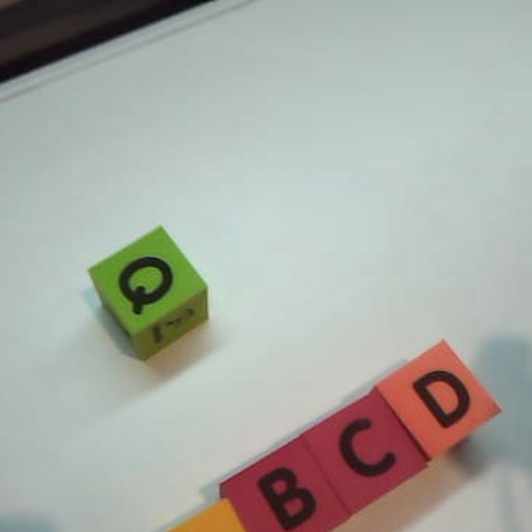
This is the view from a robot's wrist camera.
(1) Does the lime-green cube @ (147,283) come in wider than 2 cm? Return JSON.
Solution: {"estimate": true}
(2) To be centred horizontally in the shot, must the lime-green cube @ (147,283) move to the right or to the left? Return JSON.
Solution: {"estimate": "right"}
